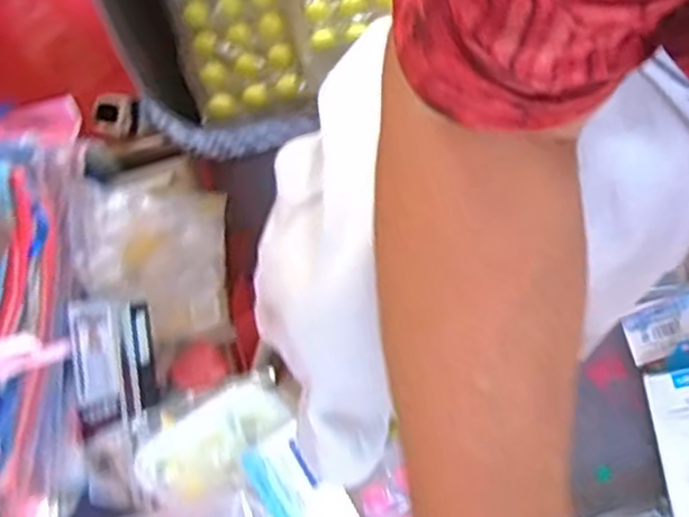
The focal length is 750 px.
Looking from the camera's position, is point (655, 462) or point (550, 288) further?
point (655, 462)

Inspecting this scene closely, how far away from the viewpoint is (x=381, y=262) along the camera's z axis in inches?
9.54

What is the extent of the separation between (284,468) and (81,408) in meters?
0.181

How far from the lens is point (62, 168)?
67.9 cm

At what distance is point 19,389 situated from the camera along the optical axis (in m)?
0.632

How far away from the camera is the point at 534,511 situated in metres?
0.230

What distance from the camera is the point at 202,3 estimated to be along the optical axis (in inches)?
29.55

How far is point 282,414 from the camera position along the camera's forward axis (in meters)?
0.589

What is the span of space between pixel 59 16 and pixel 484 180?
2.318ft

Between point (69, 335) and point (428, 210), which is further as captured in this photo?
point (69, 335)

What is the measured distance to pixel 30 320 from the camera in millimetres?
634

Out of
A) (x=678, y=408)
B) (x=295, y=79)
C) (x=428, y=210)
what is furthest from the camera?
(x=295, y=79)

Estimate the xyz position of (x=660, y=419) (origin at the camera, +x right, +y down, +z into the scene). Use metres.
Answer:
(0.279, 0.142, 0.641)

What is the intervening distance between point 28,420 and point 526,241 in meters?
0.517

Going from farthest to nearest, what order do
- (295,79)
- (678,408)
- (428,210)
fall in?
(295,79)
(678,408)
(428,210)

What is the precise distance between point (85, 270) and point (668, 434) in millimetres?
511

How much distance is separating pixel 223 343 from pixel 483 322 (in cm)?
49.6

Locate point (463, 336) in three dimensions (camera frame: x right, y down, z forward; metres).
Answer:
(0.036, 0.023, 0.225)

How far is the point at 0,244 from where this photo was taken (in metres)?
0.634

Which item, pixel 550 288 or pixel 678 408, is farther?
pixel 678 408

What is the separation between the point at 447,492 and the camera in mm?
220

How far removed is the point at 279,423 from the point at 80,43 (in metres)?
0.475

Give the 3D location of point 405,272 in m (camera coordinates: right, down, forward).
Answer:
(0.020, 0.004, 0.232)
